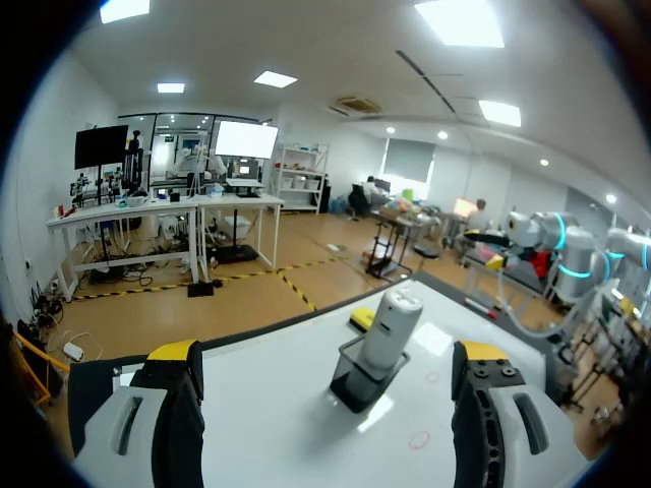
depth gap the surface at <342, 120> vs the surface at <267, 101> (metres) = 0.78
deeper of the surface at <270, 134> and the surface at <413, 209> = surface at <413, 209>
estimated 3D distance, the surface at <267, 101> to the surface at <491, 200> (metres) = 5.41
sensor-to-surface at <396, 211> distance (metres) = 2.22
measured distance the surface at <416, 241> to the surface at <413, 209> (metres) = 1.39
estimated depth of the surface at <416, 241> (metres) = 3.55
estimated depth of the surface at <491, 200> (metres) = 3.56
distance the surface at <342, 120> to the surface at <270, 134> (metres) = 3.52
